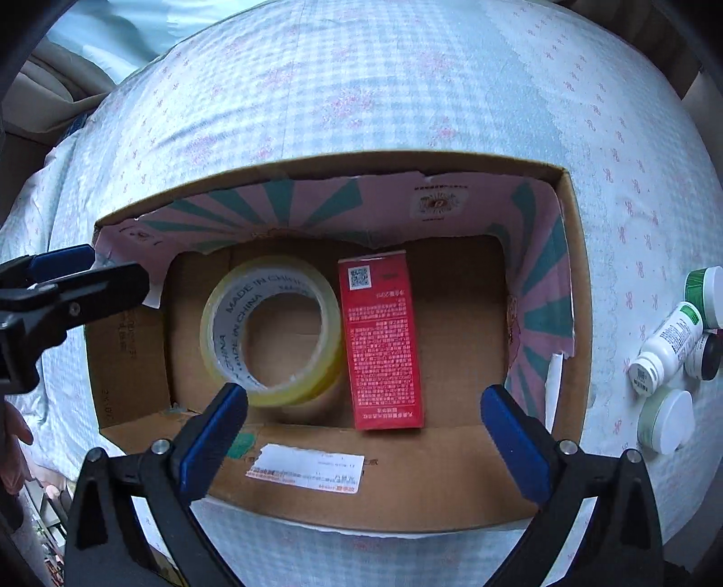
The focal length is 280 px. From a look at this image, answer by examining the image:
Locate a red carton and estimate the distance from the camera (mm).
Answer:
[384,343], 150 mm

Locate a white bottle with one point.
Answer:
(669,348)

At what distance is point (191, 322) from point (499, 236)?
24.8cm

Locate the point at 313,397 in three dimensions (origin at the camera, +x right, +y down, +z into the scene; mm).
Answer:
(-30, 56, 165)

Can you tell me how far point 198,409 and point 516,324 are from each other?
25.9 cm

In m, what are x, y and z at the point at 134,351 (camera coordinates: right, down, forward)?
(-0.190, 0.036, 0.172)

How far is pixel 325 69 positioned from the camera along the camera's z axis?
0.642 ft

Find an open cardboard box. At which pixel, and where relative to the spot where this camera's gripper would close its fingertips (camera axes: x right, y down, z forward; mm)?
(406, 483), offset (21, 50, -14)

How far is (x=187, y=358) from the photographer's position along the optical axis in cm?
20.7

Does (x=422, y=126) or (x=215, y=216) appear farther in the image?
(x=422, y=126)

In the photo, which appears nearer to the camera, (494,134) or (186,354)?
(494,134)

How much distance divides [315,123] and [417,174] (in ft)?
0.495

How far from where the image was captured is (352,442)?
159 millimetres

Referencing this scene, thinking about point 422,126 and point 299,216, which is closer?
point 299,216

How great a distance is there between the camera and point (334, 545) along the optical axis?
0.187 meters

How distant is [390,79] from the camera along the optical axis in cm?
18.6

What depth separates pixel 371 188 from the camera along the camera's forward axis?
0.377 ft

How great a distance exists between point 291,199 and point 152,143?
0.299 meters

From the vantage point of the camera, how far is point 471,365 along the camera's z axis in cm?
17.4

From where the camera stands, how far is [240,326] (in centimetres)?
18.9
